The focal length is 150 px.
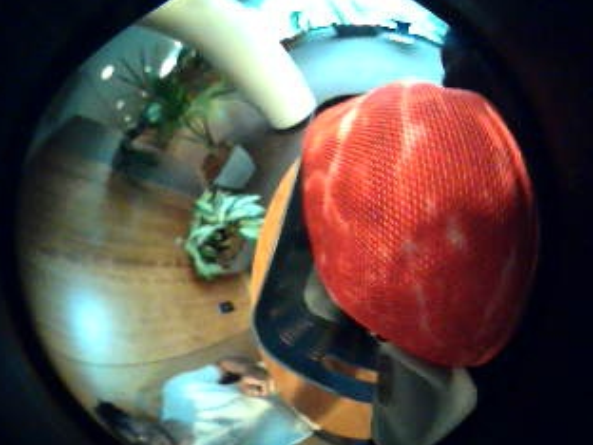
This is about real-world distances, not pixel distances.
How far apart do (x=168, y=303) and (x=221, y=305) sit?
0.374 m

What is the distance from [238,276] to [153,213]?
1067 millimetres

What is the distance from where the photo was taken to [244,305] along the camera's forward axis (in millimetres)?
1033

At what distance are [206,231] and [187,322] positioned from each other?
570mm

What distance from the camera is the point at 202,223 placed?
100.1 centimetres

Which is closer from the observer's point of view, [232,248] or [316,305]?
[316,305]

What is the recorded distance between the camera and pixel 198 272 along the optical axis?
3.094ft

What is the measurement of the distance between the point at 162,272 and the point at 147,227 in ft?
1.622

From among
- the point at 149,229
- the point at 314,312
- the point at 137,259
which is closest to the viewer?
the point at 314,312

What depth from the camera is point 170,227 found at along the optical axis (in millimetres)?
1061

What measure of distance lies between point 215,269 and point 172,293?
337 mm

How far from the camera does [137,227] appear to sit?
0.728 meters

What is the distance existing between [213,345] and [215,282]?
0.521 meters

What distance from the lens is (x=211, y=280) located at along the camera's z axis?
3.257 feet

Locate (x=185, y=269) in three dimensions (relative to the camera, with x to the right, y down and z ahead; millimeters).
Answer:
(-805, 370, 868)

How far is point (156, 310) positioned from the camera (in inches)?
18.65

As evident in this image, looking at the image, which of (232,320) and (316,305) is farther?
(232,320)

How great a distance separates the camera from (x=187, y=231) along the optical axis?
1228mm

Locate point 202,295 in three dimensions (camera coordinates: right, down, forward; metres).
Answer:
(-0.614, 0.523, 0.811)

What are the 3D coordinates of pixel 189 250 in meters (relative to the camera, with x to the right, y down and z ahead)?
(-0.677, 0.191, 0.776)

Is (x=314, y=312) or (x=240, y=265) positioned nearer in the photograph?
(x=314, y=312)

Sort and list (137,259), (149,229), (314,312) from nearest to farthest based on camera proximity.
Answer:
(314,312) → (137,259) → (149,229)

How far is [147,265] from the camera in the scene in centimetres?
61.3
